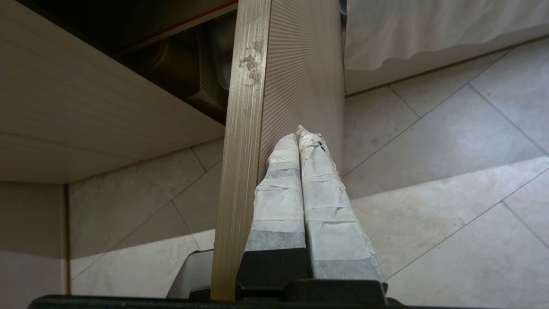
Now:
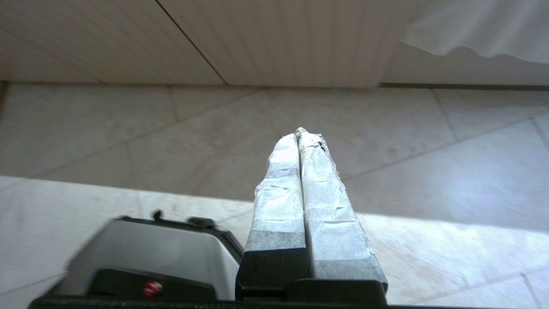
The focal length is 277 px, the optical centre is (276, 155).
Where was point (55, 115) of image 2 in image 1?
[110, 197]
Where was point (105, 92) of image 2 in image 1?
[143, 167]
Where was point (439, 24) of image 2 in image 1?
[366, 53]
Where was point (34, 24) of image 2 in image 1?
[100, 137]
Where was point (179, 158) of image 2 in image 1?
[216, 199]
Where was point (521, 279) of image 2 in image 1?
[501, 204]
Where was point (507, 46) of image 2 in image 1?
[418, 49]
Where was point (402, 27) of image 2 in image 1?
[343, 62]
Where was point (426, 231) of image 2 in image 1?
[420, 192]
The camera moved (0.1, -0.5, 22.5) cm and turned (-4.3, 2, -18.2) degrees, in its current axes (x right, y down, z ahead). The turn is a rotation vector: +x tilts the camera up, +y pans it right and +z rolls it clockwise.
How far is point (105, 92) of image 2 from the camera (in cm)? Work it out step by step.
Match in image 1: (143, 167)
Lens distortion: small
With the camera's turn undone = (143, 167) rotated by (4.3, -2, 18.2) degrees = (137, 102)
Disparity in x = 137 - 105 = 32 px
Pixels from centre = 137 - 276 = -139 px
Depth = (focal length × move right - pixels from centre × move ahead) / disparity = (277 × 0.1 - (-139) × 22.5) / 32 = (27.7 - (-3127.5)) / 32 = 3155.2 / 32 = 98.6 cm
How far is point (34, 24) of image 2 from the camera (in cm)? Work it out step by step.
Match in image 1: (100, 137)
Lens distortion: small
With the camera's turn undone = (100, 137) rotated by (4.3, -2, 18.2) degrees = (102, 58)
Disparity in x = 102 - 34 = 68 px
Pixels from centre = 102 - 276 = -174 px
Depth = (focal length × move right - pixels from centre × move ahead) / disparity = (277 × 0.1 - (-174) × 22.5) / 68 = (27.7 - (-3915)) / 68 = 3942.7 / 68 = 58.0 cm
